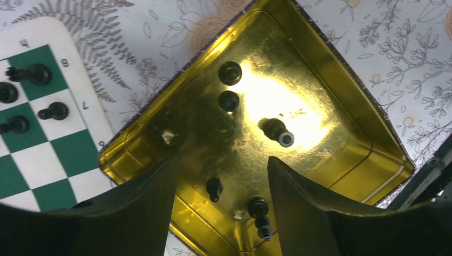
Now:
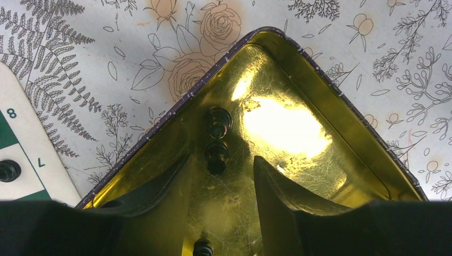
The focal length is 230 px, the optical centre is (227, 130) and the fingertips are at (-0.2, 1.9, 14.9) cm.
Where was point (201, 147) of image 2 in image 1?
[216, 96]
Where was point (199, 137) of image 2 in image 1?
[214, 87]
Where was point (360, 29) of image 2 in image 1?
[349, 1]
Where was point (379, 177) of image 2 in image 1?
[365, 132]
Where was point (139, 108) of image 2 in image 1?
[167, 62]
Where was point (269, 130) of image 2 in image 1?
[272, 84]
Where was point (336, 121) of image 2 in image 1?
[330, 79]
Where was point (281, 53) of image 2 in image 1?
[284, 17]
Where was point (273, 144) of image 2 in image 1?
[275, 96]
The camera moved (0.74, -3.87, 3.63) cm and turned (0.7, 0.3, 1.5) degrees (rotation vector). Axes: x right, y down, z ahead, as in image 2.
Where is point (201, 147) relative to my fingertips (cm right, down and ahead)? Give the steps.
Same point in image 1: (216, 96)
Lens distortion: small
With the camera's turn undone = (216, 96) rotated by (-0.7, -0.3, -1.5) degrees = (214, 99)
Parallax in y = 99 - 147 = -48 px
Pixels from centre = 99 - 130 = -31 px
Depth = (focal length × move down - pixels from centre × move ahead) / parallax = (230 × (-3.87) - (-31) × 3.63) / (-48) = (-890.1 - (-112.53)) / (-48) = -777.57 / (-48) = 16.2 cm
Right of the camera = (x - centre x) × depth / focal length = (201 - 227) × 16.2 / 230 = -1.8 cm
Down from the camera = (y - centre y) × depth / focal length = (147 - 130) × 16.2 / 230 = 1.2 cm
Offset = (right, down, depth) - fingertips = (-1.8, 1.2, 16.2) - (-0.2, 1.9, 14.9) = (-1.6, -0.7, 1.3) cm
Would closing now pinch that exact spot? maybe
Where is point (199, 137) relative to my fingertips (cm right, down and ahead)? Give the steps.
Same point in image 1: (214, 87)
Lens distortion: small
With the camera's turn undone = (214, 87) rotated by (-0.7, -0.3, -1.5) degrees = (212, 90)
Parallax in y = 90 - 137 = -47 px
Pixels from centre = 90 - 130 = -40 px
Depth = (focal length × move down - pixels from centre × move ahead) / parallax = (230 × (-3.87) - (-40) × 3.63) / (-47) = (-890.1 - (-145.2)) / (-47) = -744.9 / (-47) = 15.8 cm
Right of the camera = (x - centre x) × depth / focal length = (199 - 227) × 15.8 / 230 = -1.9 cm
Down from the camera = (y - centre y) × depth / focal length = (137 - 130) × 15.8 / 230 = 0.5 cm
Offset = (right, down, depth) - fingertips = (-1.9, 0.5, 15.8) - (-0.2, 1.9, 14.9) = (-1.7, -1.4, 0.9) cm
Would closing now pinch that exact spot? no
